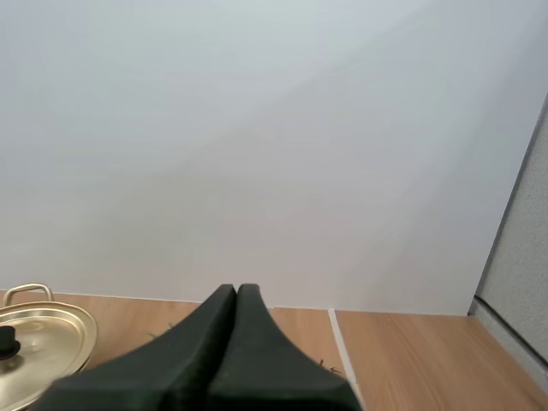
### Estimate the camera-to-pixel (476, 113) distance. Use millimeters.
474

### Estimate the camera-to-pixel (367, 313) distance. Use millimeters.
585

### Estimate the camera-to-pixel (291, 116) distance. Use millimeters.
461

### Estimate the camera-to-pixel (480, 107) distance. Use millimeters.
471

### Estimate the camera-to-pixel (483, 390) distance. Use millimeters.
448

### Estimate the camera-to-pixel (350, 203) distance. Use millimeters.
514

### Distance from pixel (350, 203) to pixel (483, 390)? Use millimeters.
313

